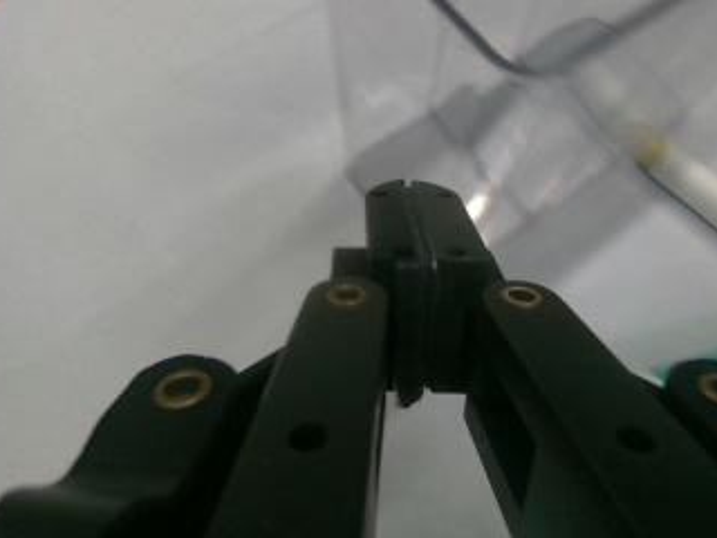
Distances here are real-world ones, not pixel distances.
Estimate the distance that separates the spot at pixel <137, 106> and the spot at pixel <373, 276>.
14.8 cm.
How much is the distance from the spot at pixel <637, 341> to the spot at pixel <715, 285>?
3.6 cm.
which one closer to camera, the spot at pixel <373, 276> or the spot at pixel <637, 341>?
The spot at pixel <373, 276>.
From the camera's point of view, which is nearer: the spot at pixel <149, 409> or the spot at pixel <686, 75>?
The spot at pixel <149, 409>.
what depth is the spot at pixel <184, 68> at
19.7 cm.
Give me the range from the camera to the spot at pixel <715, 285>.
16.0 cm.
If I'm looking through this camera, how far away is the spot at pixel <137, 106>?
19.1 cm.
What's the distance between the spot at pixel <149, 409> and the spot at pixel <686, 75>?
22.3 cm.
